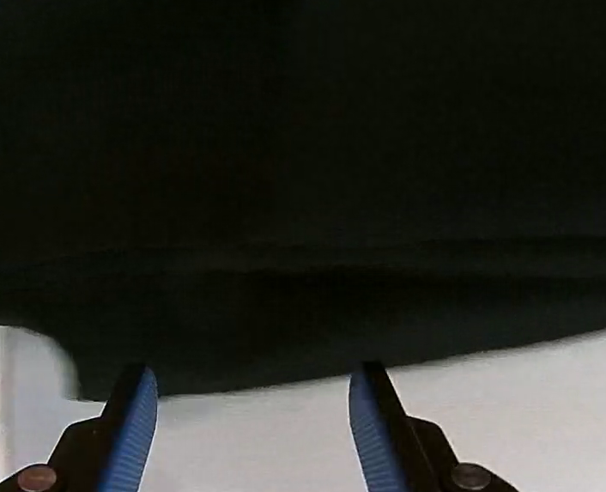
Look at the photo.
Figure out the depth difference between the point at (47,422) and the closer point at (130,385) Roughly 12.4cm
Note to self: check how much farther the point at (105,12) is from the camera than the point at (414,470). Roughly 12.1cm
Estimate depth: the point at (209,382). Roughly 19.0cm
Camera-to-point at (543,337) range? Roughly 17.6cm
How far away does the point at (306,418) sit from the point where this was shot? Roughly 20.1cm
What's the 3D distance the point at (209,382) to the point at (543,337)? Roughly 12.5cm
what's the real distance the point at (130,385) to the point at (414,470) Roughly 6.1cm
